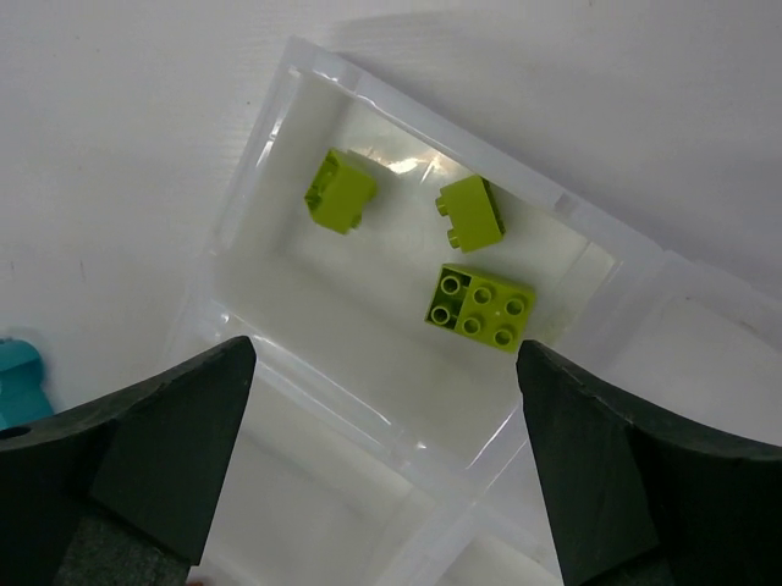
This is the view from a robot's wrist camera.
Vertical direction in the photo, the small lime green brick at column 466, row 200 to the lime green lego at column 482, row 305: down.
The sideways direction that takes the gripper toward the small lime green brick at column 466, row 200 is right.
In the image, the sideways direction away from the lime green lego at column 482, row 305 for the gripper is left.
